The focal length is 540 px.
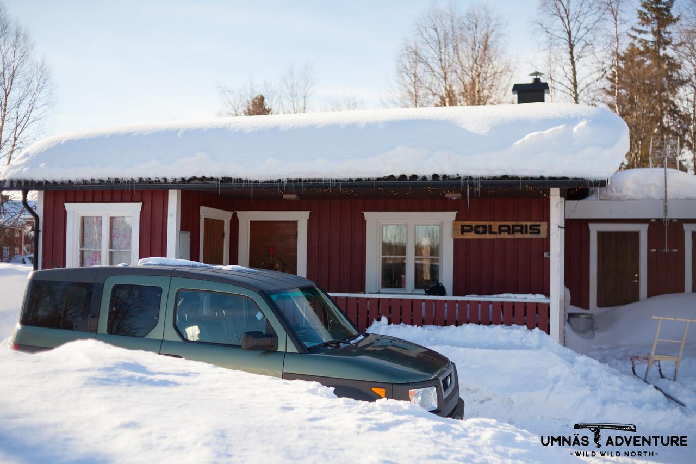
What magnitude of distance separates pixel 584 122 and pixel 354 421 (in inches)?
296

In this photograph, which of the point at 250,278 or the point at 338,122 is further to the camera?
the point at 338,122

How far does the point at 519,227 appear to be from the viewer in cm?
1056

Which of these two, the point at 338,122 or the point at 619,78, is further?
the point at 619,78

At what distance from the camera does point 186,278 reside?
478cm

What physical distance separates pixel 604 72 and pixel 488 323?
22.2 metres

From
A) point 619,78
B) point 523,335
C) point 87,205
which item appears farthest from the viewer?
point 619,78

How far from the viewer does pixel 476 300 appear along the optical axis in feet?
30.3

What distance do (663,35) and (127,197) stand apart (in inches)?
1101

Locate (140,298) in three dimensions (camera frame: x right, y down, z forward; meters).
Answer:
(-1.85, 0.59, 4.82)

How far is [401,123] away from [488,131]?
1476mm

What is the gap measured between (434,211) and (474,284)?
5.50ft

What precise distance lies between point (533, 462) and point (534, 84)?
11.1 metres

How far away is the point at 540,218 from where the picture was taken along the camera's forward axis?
1054 centimetres

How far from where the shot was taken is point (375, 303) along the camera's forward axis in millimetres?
9586

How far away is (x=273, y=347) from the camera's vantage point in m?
4.32

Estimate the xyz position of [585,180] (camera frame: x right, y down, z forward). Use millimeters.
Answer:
(3541, -769, 8047)

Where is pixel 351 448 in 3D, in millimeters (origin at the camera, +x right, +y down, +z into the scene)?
(15, 940, 2350)

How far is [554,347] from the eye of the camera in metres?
8.44

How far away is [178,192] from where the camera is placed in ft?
32.4

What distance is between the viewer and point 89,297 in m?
4.95

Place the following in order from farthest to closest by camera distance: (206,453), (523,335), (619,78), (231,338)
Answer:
(619,78) > (523,335) > (231,338) > (206,453)
